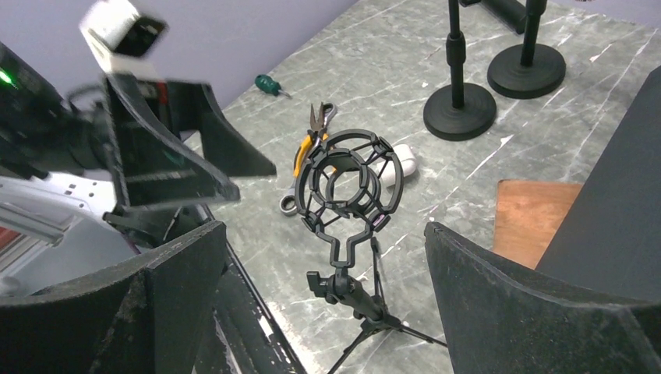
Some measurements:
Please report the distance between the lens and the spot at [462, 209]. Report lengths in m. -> 0.459
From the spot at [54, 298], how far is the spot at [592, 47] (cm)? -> 68.3
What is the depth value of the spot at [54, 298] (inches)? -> 2.5
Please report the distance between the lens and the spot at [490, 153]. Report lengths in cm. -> 48.7
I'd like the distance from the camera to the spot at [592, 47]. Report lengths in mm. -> 520
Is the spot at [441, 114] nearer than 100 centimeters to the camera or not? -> yes
